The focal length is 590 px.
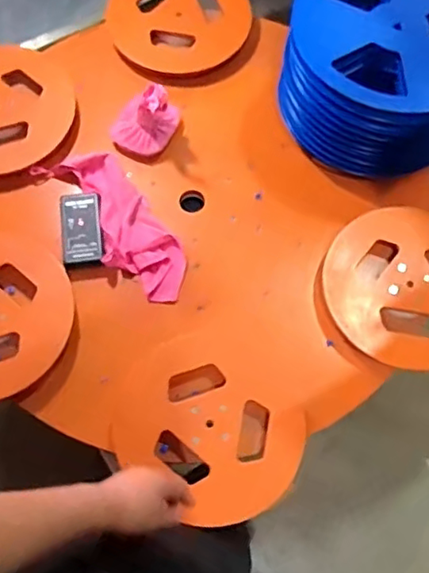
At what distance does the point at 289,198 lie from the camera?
3.363 ft

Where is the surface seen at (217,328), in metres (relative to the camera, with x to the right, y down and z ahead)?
(0.005, 0.067, 0.934)

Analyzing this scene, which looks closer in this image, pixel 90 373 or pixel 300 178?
pixel 90 373

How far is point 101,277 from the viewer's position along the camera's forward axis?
954 millimetres

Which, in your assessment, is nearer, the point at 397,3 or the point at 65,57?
the point at 397,3

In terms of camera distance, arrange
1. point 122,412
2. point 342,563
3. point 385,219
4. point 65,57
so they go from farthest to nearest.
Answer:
point 342,563
point 65,57
point 385,219
point 122,412

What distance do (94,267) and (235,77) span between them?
45.8cm

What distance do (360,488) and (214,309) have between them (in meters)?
0.62

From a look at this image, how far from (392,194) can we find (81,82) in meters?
0.58

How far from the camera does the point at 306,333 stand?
0.93 metres

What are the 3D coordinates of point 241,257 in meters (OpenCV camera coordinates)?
(0.045, -0.048, 0.986)

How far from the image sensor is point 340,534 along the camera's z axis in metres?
1.26

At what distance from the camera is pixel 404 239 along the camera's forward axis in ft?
3.15

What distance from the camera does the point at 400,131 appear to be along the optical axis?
0.91m

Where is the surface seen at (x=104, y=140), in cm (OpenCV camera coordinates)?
(-19.2, -25.3, 103.2)

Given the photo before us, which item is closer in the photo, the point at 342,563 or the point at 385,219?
the point at 385,219

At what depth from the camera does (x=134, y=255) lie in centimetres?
95.8

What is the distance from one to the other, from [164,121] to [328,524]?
2.943ft

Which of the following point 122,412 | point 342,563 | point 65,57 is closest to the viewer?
point 122,412

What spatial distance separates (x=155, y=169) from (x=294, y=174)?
0.24 meters

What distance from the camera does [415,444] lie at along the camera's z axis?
1.34 meters

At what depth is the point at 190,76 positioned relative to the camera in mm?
1103

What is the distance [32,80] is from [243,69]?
0.39 meters
